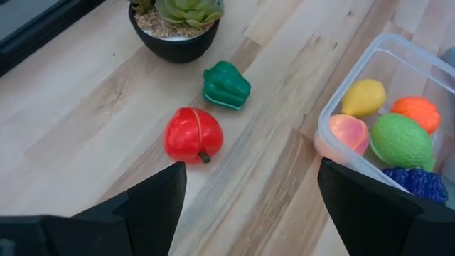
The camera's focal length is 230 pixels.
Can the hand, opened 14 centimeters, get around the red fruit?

Yes

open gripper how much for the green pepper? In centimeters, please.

5.6

